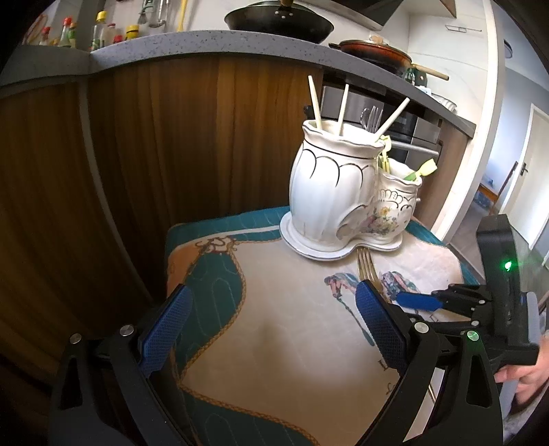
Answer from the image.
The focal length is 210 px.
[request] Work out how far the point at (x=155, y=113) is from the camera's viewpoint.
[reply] The depth is 0.288 meters.
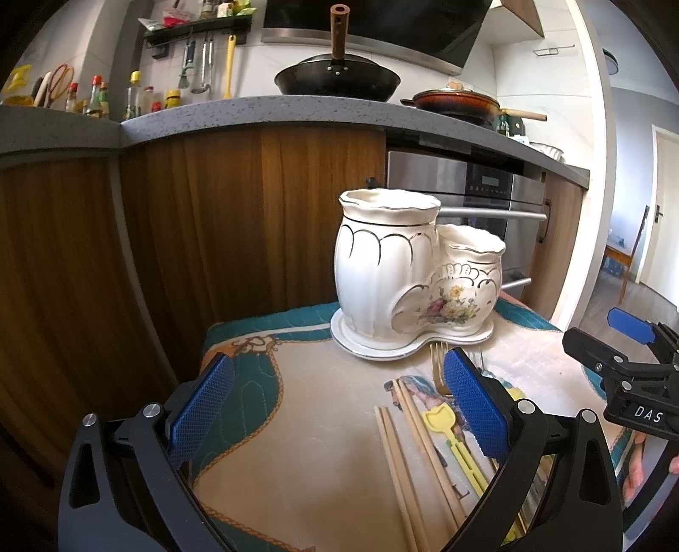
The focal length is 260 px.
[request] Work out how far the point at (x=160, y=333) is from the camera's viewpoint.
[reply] The depth is 0.419 meters.
